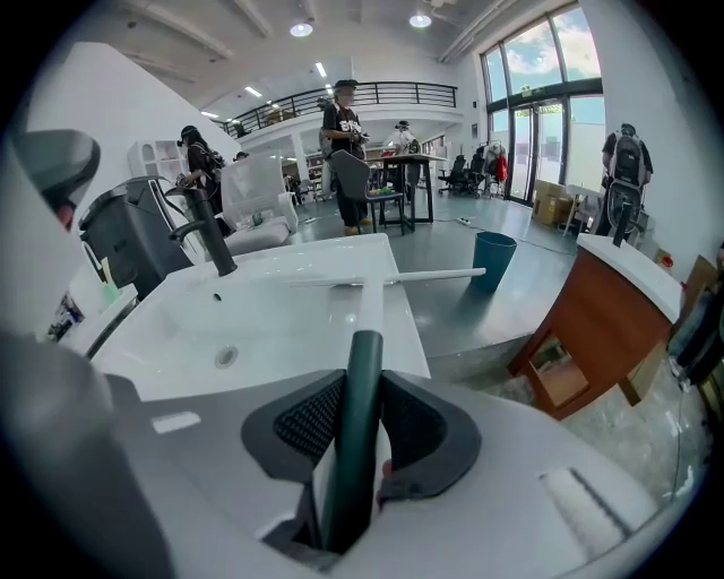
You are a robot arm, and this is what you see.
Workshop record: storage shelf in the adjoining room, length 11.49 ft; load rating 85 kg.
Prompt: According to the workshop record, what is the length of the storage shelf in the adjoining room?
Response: 11.49 ft

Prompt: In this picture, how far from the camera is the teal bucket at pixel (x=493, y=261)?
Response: 72.3 cm

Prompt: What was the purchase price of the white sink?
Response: The photo cannot show that.

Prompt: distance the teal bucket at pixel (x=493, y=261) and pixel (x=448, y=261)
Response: 41.8 cm

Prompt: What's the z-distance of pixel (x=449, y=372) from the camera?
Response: 68.0 cm

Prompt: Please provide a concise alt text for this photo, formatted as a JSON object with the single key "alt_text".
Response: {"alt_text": "Wide-angle view from a gripper holding a dark-handled tool over a white sink, with several people in a bright, high-ceilinged room behind it."}

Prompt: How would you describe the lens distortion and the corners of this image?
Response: The image shows strong fisheye distortion, with dark vignetting at the corners.

